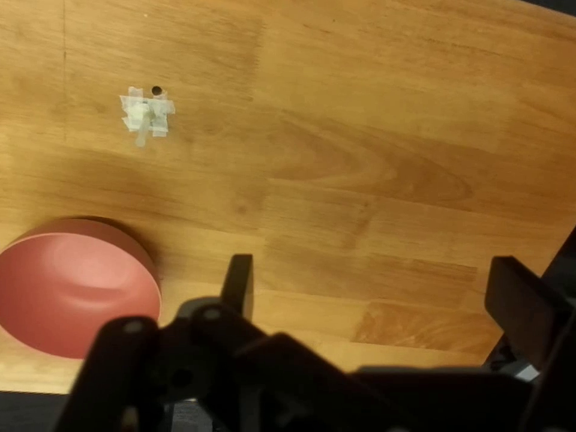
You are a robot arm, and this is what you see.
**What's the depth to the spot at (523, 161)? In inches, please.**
19.4 in

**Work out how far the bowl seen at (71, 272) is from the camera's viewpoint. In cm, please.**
49.9 cm

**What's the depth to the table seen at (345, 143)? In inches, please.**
18.0 in

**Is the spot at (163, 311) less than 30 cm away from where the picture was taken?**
No

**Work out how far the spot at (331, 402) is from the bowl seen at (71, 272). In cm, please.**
49.4 cm

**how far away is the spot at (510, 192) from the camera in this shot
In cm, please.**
51.3 cm

